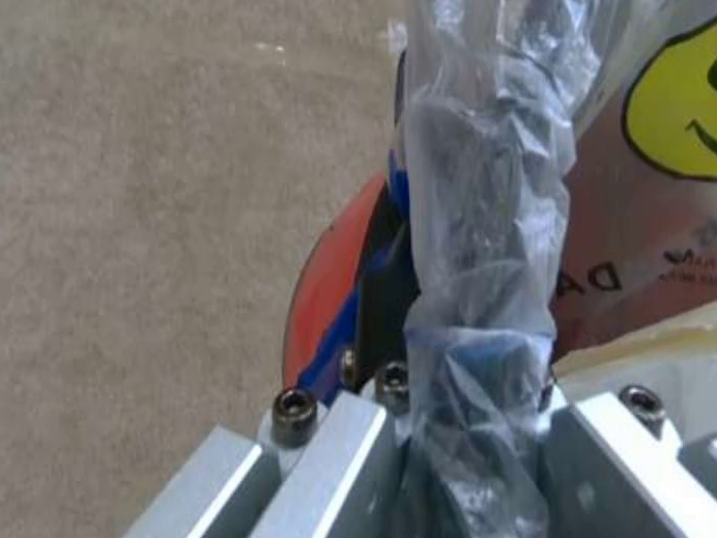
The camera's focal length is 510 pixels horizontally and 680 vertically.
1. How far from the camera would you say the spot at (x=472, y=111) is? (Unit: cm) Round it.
11 cm.
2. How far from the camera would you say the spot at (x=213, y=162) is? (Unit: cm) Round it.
55 cm.
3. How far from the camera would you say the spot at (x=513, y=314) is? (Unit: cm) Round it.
10 cm.
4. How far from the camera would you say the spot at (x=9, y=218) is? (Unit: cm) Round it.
46 cm.
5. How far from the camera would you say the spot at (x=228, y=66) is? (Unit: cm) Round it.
61 cm.
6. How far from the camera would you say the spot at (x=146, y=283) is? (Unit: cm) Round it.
48 cm.
